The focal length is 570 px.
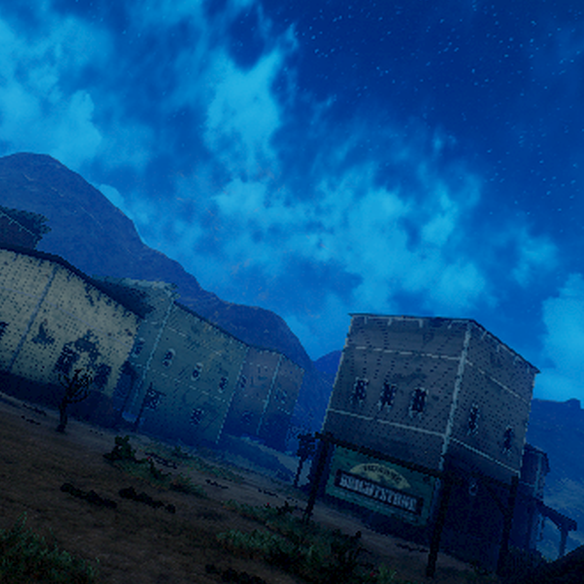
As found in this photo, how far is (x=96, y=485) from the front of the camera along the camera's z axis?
9041mm

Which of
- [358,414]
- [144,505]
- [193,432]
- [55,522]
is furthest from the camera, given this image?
[193,432]

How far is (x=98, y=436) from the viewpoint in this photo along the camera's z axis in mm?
20093

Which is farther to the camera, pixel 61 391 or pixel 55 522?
pixel 61 391

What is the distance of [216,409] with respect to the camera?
188ft

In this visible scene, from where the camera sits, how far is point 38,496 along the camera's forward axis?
6548mm

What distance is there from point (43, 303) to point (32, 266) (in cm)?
233

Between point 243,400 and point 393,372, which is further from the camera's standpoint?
point 243,400

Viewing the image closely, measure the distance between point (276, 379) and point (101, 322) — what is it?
40044 mm

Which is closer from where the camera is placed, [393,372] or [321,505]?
[321,505]

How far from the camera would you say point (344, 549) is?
874 cm

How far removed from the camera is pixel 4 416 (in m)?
14.6

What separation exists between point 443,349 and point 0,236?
31077 mm

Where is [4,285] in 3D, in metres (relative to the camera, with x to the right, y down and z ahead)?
(-15.77, -0.33, 29.85)

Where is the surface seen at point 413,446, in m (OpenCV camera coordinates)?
(6.11, 7.88, 30.61)

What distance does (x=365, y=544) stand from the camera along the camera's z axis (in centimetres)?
1597

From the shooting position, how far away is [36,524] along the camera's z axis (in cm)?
532

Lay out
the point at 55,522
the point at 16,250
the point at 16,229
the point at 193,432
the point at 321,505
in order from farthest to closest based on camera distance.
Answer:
1. the point at 193,432
2. the point at 16,229
3. the point at 16,250
4. the point at 321,505
5. the point at 55,522

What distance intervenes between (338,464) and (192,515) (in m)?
5.57

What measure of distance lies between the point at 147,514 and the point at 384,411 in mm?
25700

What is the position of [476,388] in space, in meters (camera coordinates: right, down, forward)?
(9.69, 5.02, 31.58)

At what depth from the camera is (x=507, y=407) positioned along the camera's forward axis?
111 feet

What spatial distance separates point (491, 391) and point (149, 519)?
92.2 feet
